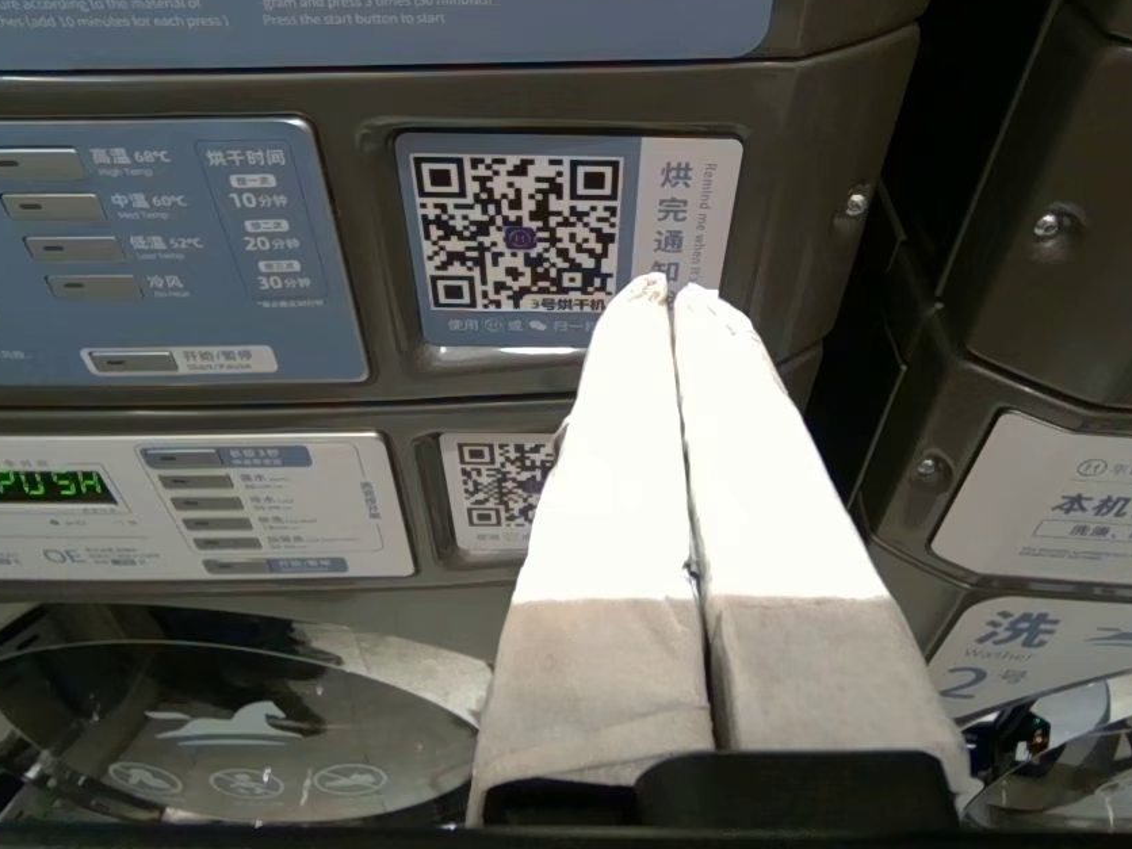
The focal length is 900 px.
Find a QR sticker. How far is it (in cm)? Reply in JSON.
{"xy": [517, 210], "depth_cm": 26.5}
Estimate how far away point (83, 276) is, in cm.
27.0
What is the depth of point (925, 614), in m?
0.461
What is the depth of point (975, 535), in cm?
40.5
